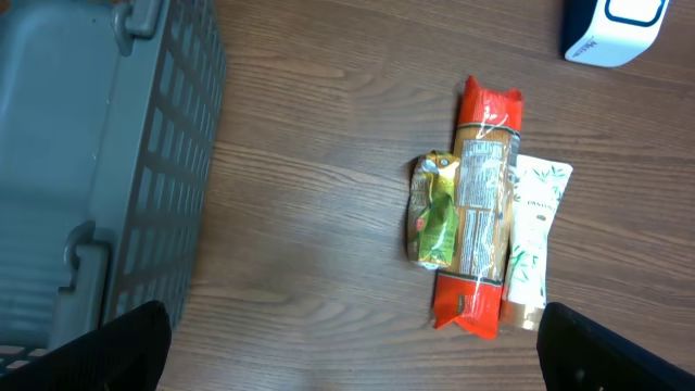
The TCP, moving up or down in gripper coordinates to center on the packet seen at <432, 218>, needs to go 12.1 centimetres down.
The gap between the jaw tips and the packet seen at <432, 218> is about 30.7 centimetres.
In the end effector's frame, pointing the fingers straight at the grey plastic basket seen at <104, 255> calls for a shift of 11.0 centimetres to the left and 2.2 centimetres down.
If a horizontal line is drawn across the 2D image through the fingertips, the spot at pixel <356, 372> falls below it.
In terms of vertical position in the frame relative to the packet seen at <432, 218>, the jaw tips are further down.
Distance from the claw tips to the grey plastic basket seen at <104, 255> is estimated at 12.7 centimetres.
